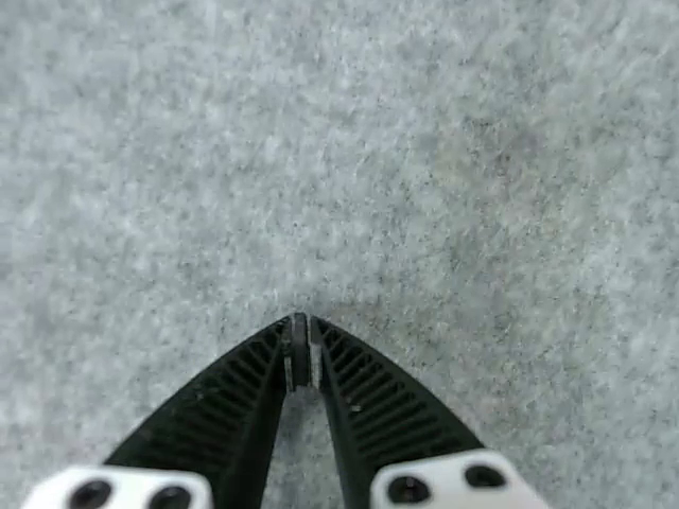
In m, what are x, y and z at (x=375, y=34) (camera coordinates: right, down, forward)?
(0.013, -0.059, 0.133)

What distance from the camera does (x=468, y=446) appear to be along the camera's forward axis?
8.3cm

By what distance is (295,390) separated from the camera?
0.12 metres

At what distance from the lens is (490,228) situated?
5.33 inches

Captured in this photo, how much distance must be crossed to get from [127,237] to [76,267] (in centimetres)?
1.4

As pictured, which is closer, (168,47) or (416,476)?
(416,476)

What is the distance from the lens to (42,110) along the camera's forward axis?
117 mm

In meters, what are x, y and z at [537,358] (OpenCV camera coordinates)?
(0.059, 0.031, 0.135)

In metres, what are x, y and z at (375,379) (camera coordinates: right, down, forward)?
(0.010, 0.027, 0.101)

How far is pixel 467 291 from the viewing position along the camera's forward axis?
133 mm

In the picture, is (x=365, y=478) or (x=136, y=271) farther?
(x=136, y=271)

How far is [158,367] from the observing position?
12.0 centimetres

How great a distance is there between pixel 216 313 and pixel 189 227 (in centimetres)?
2.3

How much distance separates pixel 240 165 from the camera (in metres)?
0.13

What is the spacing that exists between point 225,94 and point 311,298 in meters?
0.06

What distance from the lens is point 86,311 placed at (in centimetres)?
11.8

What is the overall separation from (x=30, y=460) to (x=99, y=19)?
10.8 centimetres

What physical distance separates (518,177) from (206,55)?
9.1cm

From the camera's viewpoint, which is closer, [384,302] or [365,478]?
[365,478]

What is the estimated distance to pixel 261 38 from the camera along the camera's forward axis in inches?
5.00

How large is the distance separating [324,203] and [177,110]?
4.4cm
